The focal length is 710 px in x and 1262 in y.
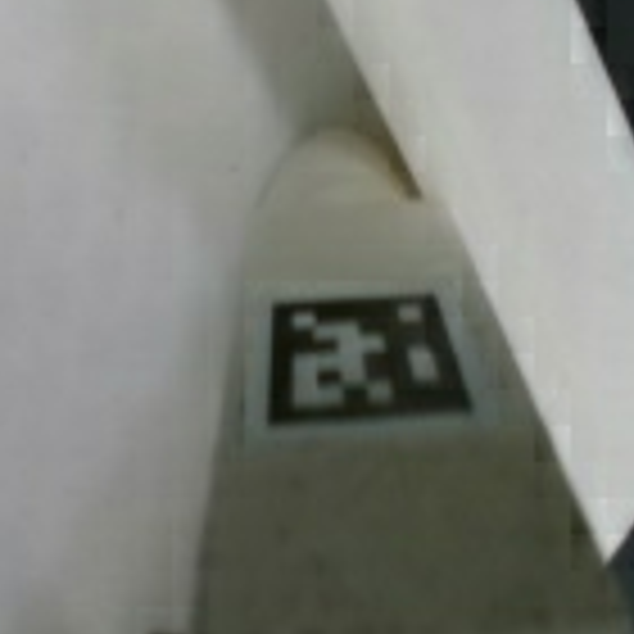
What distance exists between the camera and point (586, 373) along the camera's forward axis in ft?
0.37

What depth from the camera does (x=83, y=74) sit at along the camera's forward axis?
128 mm

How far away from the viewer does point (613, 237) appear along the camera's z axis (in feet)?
0.36

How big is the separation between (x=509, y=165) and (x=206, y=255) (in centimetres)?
5.7

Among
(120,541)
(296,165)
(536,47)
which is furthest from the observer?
(120,541)

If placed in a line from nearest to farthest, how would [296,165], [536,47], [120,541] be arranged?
[536,47]
[296,165]
[120,541]

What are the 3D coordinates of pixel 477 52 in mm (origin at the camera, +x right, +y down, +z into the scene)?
(23, -22, 103)

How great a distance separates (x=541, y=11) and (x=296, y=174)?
4.2cm

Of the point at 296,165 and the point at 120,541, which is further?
the point at 120,541

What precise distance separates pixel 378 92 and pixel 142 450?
0.07 m

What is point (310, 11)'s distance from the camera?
126mm

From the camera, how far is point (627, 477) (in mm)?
118

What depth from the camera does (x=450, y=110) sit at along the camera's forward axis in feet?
0.34

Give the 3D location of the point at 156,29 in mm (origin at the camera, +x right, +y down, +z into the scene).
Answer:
(-28, -29, 126)

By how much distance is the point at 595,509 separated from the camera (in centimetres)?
11.9

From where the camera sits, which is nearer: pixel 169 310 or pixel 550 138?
pixel 550 138

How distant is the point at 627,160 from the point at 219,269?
0.07 m

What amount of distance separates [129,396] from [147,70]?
1.42 inches

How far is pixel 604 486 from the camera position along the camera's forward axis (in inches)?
4.64

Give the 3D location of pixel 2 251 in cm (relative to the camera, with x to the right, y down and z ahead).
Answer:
(-5.8, -0.7, 13.3)

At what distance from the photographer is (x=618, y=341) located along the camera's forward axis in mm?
113

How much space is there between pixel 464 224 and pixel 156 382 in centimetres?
6.4

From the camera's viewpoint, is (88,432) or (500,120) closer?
(500,120)
